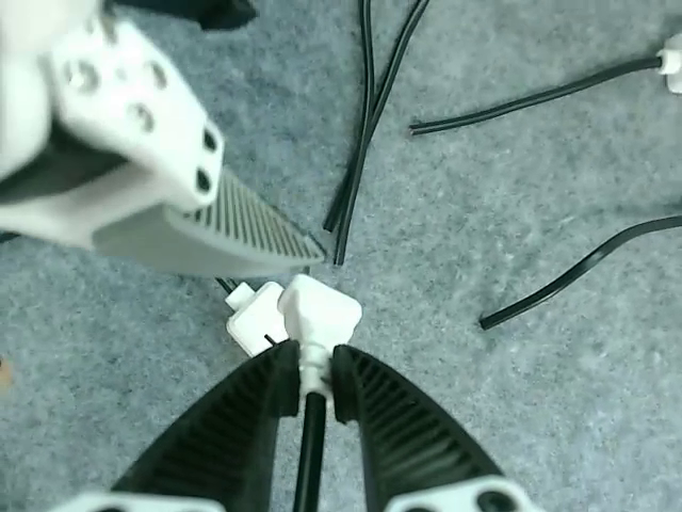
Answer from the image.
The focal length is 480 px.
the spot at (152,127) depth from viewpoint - 8.6 cm
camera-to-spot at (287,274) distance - 21.9 cm
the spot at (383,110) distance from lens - 22.2 cm
